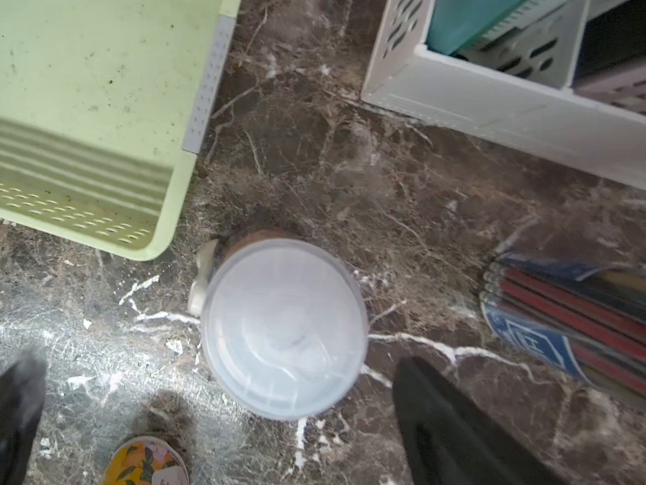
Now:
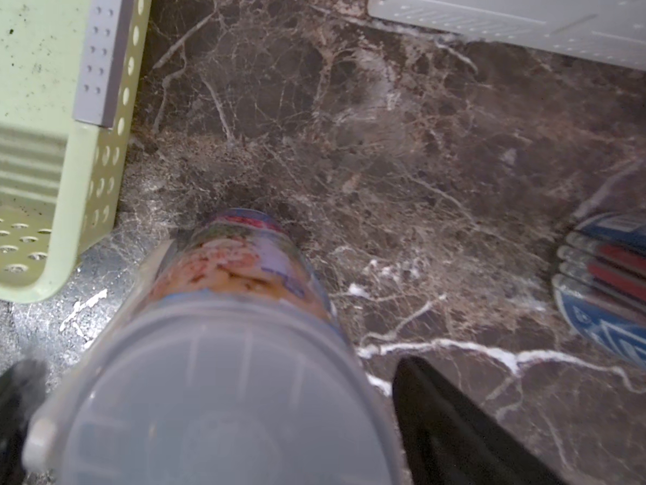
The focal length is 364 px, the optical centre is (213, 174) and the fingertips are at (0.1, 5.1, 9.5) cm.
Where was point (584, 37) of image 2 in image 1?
[498, 132]
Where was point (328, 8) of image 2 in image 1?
[334, 92]
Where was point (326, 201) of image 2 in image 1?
[325, 224]
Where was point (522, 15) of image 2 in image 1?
[458, 114]
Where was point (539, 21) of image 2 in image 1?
[468, 118]
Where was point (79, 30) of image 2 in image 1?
[160, 87]
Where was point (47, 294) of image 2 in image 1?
[153, 256]
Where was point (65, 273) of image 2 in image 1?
[166, 244]
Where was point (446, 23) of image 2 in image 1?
[412, 112]
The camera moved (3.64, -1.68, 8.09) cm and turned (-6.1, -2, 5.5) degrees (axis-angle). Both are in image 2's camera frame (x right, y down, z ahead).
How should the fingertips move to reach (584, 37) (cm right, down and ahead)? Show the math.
Same point in image 1: (498, 132)
Lens distortion: small
Without the rotation = (498, 132) rotated by (6.1, 2, -5.5) degrees = (518, 61)
Shift in x = 518 − 584 = -66 px
Pixels from centre = 518 − 213 = 305 px
Depth = (focal length × move right − pixels from centre × move ahead) / shift = (364 × 3.64 − 305 × 8.09) / (-66) = (1324.96 − 2467.45) / (-66) = -1142.49 / (-66) = 17.3 cm
Right of the camera ≈ 17.7 cm
Down from the camera ≈ -6.2 cm
From the fingertips = (right, down, depth) − fingertips = (17.7, -6.2, 17.3) − (0.1, 5.1, 9.5) = (17.6, -11.3, 7.8) cm
Is that point where the fingertips would close? no
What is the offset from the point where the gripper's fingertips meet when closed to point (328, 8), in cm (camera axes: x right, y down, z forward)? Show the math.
Same point in image 1: (334, 92)
Lens distortion: small, but non-square pixels can throw off triangulation
Depth ≈ 20.0 cm
Right of the camera ≈ 6.3 cm
Down from the camera ≈ -8.5 cm
From the fingertips = (right, down, depth) − fingertips = (6.3, -8.5, 20.0) − (0.1, 5.1, 9.5) = (6.2, -13.6, 10.5) cm
Is that point where the fingertips would close? no
